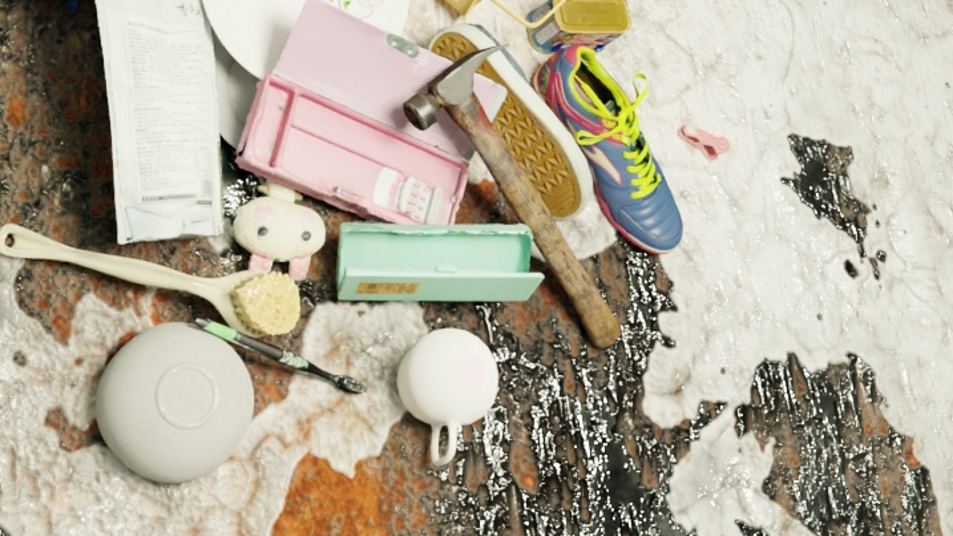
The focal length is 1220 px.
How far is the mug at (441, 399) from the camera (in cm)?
112.3
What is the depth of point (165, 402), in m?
1.00
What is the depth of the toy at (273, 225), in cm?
113.2
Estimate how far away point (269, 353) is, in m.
1.08
